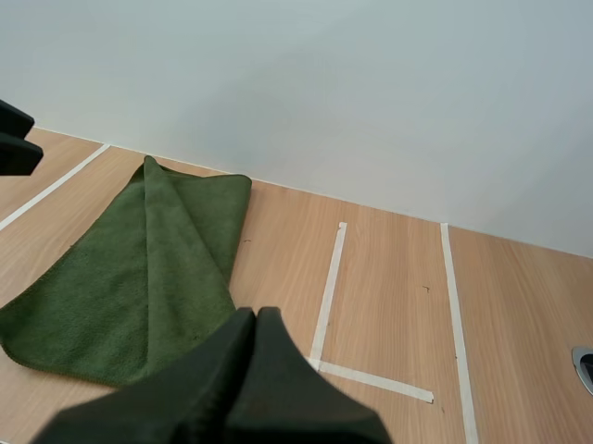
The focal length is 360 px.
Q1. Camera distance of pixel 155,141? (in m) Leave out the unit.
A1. 0.622

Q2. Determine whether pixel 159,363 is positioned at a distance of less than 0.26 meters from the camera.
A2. no

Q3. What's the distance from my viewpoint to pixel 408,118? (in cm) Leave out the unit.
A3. 49.9

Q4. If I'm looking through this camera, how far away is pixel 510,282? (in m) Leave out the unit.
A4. 0.513

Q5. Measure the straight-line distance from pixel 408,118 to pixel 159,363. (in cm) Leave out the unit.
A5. 42.9

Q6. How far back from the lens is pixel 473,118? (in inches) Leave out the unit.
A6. 18.9

